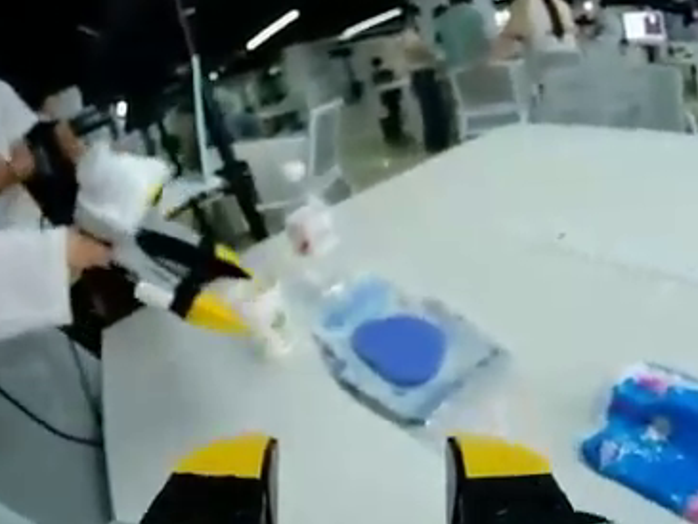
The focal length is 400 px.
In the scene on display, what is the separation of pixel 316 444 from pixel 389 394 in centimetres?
7.6

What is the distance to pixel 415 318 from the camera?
0.410 meters

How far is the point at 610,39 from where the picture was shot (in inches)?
97.11

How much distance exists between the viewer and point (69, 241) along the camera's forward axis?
29.9 centimetres

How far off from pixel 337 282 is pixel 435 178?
40.7cm

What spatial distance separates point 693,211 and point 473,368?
1.362ft

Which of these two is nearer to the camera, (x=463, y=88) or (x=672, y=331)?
(x=672, y=331)

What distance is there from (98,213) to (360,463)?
11.49 inches

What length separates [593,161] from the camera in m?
0.667

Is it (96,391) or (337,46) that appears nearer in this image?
(96,391)

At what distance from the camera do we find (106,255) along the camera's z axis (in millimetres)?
311

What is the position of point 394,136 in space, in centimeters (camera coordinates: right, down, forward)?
(53.8, -147.1, 457.5)

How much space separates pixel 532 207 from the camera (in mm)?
576

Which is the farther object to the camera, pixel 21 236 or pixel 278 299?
pixel 278 299

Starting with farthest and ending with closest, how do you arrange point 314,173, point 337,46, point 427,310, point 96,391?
point 337,46, point 314,173, point 96,391, point 427,310

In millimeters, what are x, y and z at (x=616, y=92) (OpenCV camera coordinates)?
(726, -457, 852)

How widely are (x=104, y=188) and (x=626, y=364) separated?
45.2 centimetres

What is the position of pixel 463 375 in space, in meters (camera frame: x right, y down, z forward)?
(0.096, 0.095, 0.320)

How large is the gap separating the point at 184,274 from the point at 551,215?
490 millimetres

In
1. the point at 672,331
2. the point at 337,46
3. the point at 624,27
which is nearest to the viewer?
the point at 672,331

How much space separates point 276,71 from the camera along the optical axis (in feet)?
14.987

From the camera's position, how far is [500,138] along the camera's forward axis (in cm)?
97.7

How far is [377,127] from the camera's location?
15.512 feet
